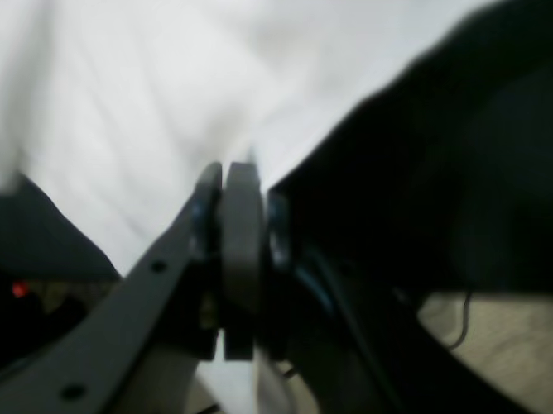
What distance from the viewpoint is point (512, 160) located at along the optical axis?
4.29 inches

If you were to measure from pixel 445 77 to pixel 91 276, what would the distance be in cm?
16.0

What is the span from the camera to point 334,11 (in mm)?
110

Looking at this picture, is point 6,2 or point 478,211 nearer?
point 478,211

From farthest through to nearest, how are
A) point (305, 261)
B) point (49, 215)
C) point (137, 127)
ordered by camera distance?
point (49, 215)
point (137, 127)
point (305, 261)

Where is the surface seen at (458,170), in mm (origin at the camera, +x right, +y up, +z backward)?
(44, 9, -115)

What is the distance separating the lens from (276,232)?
0.09m

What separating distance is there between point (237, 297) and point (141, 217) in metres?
0.07

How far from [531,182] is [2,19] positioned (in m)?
0.18

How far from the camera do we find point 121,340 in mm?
65

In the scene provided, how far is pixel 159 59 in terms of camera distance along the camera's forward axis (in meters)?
0.13

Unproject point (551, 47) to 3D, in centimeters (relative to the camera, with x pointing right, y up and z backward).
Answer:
(5.7, 3.3, -10.0)

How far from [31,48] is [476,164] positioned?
0.16 meters

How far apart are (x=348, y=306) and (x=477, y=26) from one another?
2.76 inches

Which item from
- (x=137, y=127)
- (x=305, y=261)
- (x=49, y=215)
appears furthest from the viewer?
(x=49, y=215)

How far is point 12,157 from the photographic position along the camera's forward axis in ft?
0.60

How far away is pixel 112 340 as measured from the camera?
64 mm

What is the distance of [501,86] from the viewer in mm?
106

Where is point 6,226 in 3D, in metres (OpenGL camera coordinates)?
(-0.135, -0.010, -0.218)

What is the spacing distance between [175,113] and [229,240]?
0.180ft

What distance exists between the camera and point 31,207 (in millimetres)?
203
